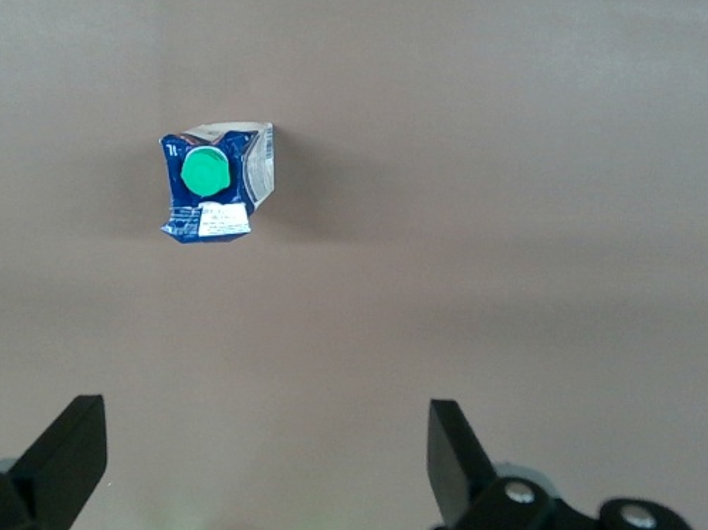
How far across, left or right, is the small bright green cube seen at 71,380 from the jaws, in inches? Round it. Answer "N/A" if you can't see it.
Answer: N/A
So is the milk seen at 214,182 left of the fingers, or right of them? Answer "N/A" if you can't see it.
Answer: Confirmed: left.
